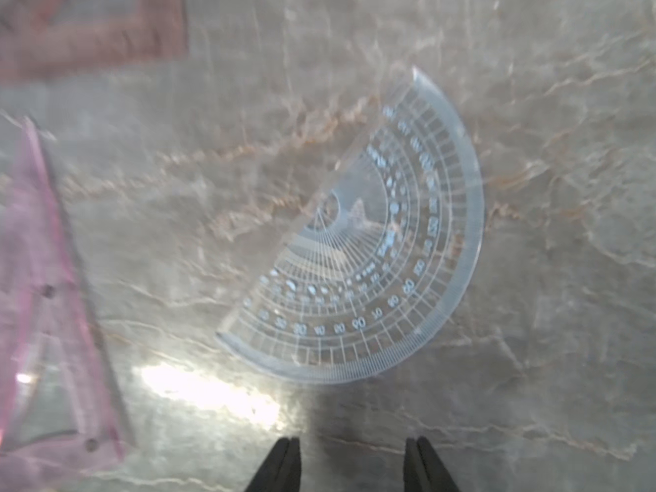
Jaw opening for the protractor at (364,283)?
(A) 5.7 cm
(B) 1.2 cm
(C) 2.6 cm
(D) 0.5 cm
(A)
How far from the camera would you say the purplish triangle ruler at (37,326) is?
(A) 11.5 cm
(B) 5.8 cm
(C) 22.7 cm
(A)
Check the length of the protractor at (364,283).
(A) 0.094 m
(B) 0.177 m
(A)
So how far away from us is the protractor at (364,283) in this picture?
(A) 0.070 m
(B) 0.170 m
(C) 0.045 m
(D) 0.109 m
(D)
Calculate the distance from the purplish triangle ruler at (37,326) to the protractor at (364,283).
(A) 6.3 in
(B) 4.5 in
(B)
